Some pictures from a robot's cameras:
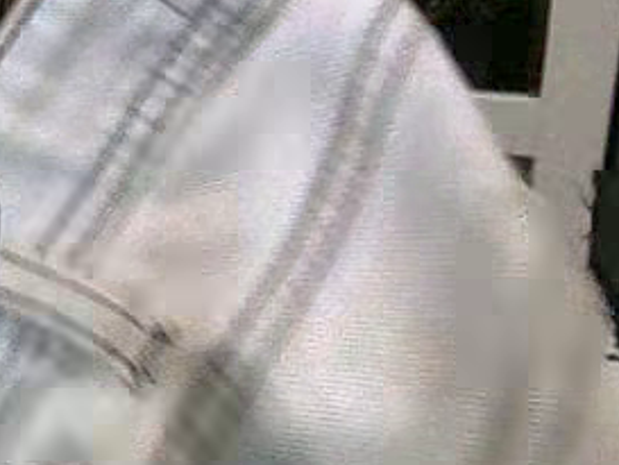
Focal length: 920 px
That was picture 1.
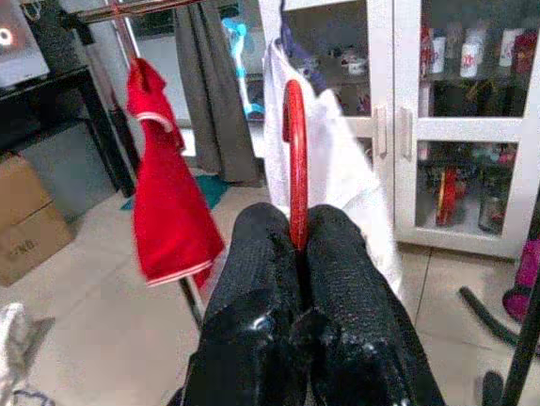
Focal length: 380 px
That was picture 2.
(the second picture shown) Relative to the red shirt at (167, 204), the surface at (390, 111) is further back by 46.2 centimetres.
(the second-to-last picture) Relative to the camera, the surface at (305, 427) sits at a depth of 13.9 centimetres.
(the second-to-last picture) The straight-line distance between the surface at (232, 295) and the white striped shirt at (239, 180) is 1.9 centimetres.
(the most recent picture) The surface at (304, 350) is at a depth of 6.4 centimetres.
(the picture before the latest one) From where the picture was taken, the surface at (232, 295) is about 14.4 centimetres away.
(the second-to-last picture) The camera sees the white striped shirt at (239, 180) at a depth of 14.7 centimetres.
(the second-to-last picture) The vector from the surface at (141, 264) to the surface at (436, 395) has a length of 5.1 centimetres.
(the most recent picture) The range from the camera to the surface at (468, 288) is 104.1 centimetres.
